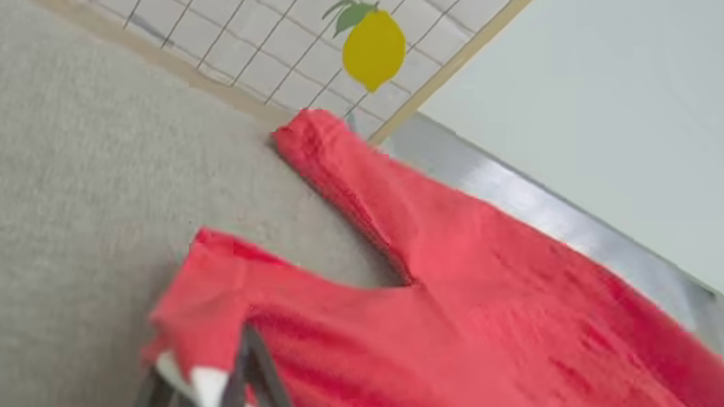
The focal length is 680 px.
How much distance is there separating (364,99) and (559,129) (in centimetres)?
44.1

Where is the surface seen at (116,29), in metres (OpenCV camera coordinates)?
(-0.282, -0.206, 0.772)

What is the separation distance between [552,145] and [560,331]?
3.111 feet

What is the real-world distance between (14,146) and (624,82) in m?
1.087

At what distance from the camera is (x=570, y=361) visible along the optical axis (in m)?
0.304

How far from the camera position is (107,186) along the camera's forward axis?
0.212 m

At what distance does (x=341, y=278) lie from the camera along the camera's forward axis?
26.6 centimetres

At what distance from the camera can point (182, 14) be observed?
0.771 metres

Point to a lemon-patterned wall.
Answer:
(370, 45)

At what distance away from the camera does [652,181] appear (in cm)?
132.0

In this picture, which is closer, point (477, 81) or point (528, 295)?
point (528, 295)

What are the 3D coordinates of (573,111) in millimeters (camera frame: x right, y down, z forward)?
(314, -138, 1187)

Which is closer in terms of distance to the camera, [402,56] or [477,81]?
[402,56]

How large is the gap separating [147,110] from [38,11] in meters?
0.058

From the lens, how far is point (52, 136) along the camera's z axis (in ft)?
0.688

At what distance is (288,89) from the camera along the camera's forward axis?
2.824 ft

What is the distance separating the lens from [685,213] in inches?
54.65
